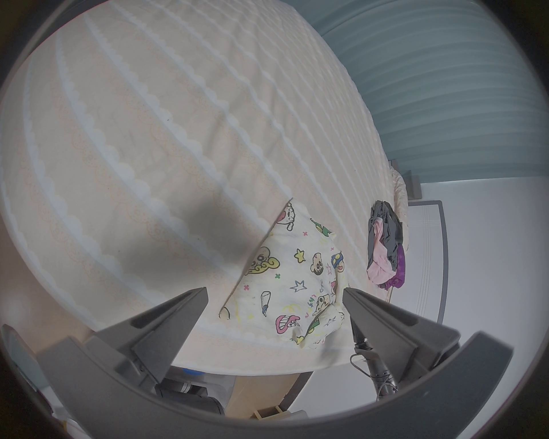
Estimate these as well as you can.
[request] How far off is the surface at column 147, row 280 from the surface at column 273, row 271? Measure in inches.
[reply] ~5.6in
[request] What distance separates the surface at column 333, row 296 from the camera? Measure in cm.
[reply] ~27.3cm
